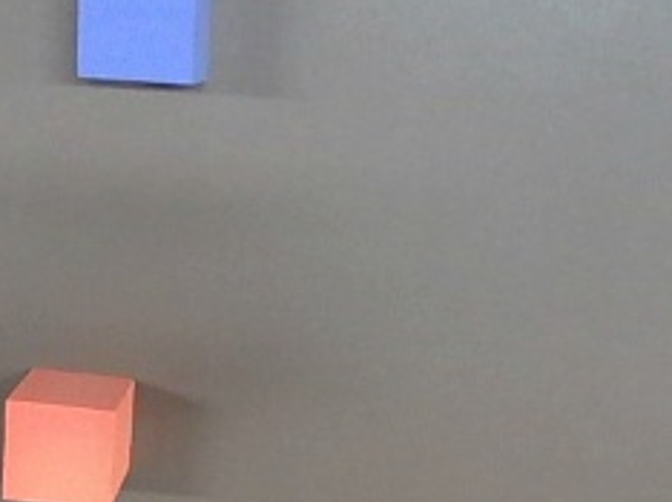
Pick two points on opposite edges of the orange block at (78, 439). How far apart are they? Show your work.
Real size ≈ 6.7 cm
Opposite edges: (7, 432), (127, 444)
Size in the image = sqrt((127 - 7)^2 + (444 - 432)^2) = 121 px
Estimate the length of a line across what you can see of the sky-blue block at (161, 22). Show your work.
Real size ≈ 6.6 cm
Opposite edges: (78, 18), (208, 25)
Size in the image = sqrt((208 - 78)^2 + (25 - 18)^2) = 130 px
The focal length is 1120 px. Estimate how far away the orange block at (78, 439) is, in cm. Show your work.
Distance from the camera = focal length * real size / size in the image = 1120 * 6.7 / 121 = 62.0 cm
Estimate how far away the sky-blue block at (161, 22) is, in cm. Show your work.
Distance from the camera = focal length * real size / size in the image = 1120 * 6.6 / 130 = 56.9 cm
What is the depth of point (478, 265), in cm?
65.0
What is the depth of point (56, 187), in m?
0.646
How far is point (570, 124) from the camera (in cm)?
62.9
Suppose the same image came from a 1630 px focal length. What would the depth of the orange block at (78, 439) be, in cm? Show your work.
Distance from the camera = focal length * real size / size in the image = 1630 * 6.7 / 121 = 90.3 cm
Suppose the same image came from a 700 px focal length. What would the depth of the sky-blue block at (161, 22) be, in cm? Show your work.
Distance from the camera = focal length * real size / size in the image = 700 * 6.6 / 130 = 35.5 cm
